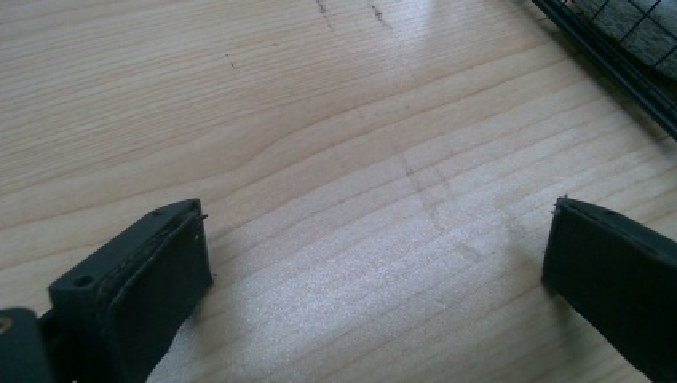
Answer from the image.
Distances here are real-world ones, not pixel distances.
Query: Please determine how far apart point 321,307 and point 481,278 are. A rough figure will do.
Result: 5 cm
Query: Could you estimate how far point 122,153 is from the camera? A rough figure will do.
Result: 12 cm
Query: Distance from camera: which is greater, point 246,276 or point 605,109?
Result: point 605,109
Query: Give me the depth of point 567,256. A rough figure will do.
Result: 8 cm
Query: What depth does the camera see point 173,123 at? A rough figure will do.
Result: 12 cm
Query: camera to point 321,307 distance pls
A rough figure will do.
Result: 9 cm
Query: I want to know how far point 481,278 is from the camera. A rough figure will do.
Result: 10 cm
